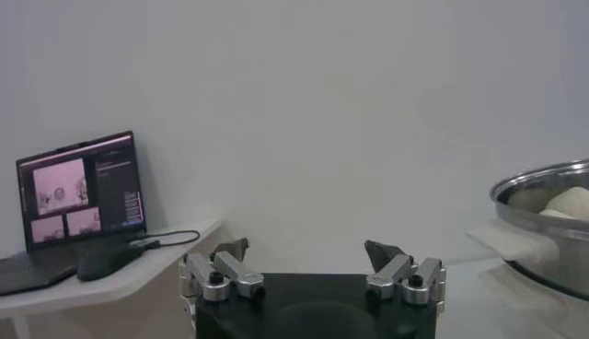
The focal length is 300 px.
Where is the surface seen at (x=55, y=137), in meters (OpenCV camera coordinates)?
(-0.640, -0.088, 0.797)

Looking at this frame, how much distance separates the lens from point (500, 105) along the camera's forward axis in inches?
24.38

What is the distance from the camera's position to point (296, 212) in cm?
70.8

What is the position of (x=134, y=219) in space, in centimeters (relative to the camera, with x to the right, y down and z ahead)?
(-39.0, 11.8, 72.8)

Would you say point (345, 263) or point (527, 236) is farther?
point (345, 263)

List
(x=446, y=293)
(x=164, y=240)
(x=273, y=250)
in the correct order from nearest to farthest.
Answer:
(x=446, y=293) → (x=164, y=240) → (x=273, y=250)

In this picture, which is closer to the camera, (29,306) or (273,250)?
(29,306)

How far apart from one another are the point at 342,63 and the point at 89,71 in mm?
637

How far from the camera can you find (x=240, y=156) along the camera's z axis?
0.718m

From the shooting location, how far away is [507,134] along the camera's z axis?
0.622 m

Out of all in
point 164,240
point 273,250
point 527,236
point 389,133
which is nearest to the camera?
point 527,236

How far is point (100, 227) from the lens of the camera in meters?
0.745

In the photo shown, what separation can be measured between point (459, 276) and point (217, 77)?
67.7 centimetres

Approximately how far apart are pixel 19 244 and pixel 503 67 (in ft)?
4.236

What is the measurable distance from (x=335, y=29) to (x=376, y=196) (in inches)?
14.85

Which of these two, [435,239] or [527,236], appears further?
[435,239]

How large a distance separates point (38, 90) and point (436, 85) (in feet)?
3.258

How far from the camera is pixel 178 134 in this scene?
2.428 ft

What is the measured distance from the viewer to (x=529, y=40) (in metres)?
0.600

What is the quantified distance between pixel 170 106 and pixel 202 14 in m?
0.228

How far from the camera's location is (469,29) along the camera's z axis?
2.024ft

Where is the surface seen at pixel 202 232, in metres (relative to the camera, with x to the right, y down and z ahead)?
(-0.194, 0.128, 0.629)

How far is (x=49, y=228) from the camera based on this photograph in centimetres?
77.8
